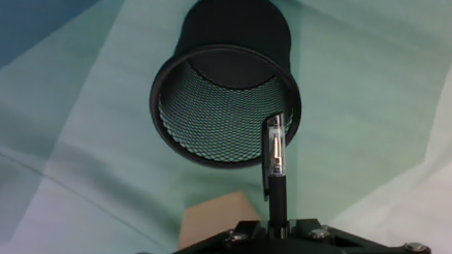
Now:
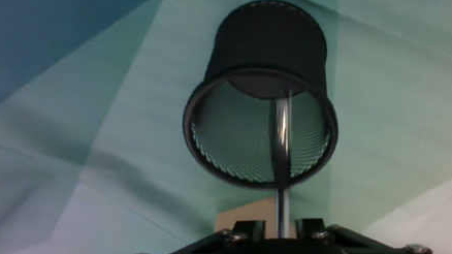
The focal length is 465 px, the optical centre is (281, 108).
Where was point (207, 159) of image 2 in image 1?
[175, 139]
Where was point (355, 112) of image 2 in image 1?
[319, 101]
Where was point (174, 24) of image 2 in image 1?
[141, 14]
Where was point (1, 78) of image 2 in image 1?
out of view
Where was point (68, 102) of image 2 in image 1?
[33, 94]
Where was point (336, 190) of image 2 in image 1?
[303, 182]
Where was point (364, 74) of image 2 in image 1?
[327, 64]
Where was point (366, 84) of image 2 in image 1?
[329, 74]
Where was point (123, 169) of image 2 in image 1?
[89, 164]
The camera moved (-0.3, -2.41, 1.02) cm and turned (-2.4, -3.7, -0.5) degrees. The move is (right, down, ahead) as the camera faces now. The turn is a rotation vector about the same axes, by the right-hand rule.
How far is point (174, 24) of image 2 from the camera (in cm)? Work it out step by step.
Same point in image 1: (141, 14)
Lens distortion: small
With the camera's turn undone = (141, 14) rotated by (2.4, 3.7, 0.5) degrees = (173, -6)
Shift in y = -6 - 24 = -30 px
Pixels from centre = -6 - 108 = -114 px
Depth = (focal length * move down - pixels from centre * move ahead) / shift = (465 * (-2.41) - (-114) * 1.02) / (-30) = (-1120.65 - (-116.28)) / (-30) = -1004.37 / (-30) = 33.5 cm
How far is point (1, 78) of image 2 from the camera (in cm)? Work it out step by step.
Same point in image 1: out of view, so can't triangulate
Depth ~ 37.0 cm
